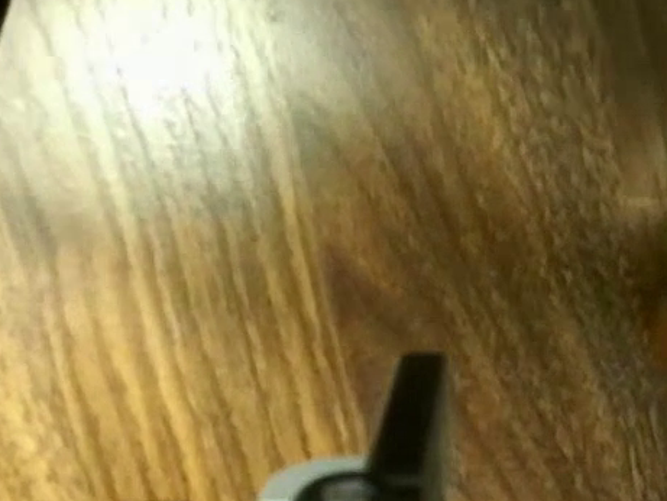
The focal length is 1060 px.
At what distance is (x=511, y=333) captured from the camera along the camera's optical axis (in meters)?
0.26

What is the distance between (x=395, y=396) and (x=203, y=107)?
126mm

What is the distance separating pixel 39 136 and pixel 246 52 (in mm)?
48

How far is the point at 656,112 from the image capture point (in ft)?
0.82

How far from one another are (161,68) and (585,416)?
0.13 metres

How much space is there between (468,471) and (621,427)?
0.04 m

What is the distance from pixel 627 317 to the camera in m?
0.26

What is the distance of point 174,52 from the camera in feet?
0.81

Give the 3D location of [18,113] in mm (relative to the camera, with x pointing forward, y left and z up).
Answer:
(249, 67, 30)

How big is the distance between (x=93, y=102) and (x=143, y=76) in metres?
0.01

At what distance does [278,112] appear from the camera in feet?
0.82

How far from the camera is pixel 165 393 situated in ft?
0.84

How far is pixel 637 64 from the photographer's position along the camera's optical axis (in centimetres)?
24.9

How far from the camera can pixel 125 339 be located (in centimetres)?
25.5

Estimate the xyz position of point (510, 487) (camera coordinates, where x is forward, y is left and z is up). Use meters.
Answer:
(0.260, -0.044, -0.059)

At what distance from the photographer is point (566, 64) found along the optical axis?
24.9cm

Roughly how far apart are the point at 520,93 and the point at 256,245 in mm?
71

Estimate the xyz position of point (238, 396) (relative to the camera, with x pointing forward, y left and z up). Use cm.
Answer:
(25.7, 2.2, -3.4)
